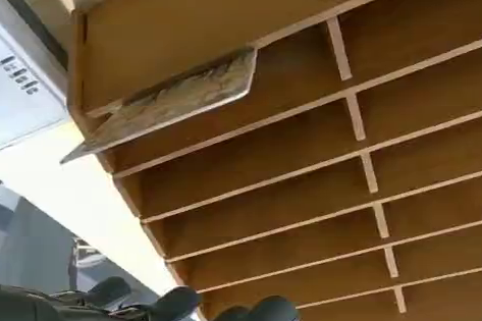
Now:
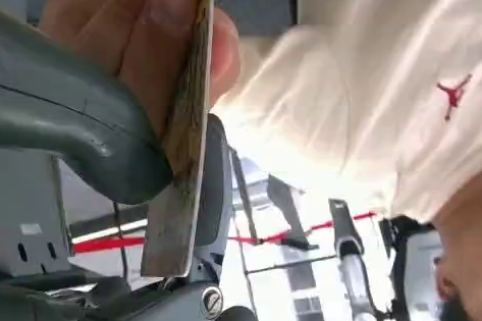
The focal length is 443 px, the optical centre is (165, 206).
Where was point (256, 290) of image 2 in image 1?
out of view
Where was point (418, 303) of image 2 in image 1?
out of view
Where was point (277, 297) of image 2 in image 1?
out of view
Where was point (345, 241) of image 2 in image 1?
out of view
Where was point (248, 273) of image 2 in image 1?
out of view
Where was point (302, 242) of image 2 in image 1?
out of view
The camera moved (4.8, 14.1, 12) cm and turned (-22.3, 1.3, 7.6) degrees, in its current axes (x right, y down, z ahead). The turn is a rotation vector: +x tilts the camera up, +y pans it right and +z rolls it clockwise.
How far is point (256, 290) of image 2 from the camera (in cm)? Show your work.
Match in image 1: out of view, so can't triangulate
Depth ~ 643.5 cm
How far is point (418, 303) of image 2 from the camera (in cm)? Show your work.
Match in image 1: out of view, so can't triangulate
Depth ~ 155.7 cm
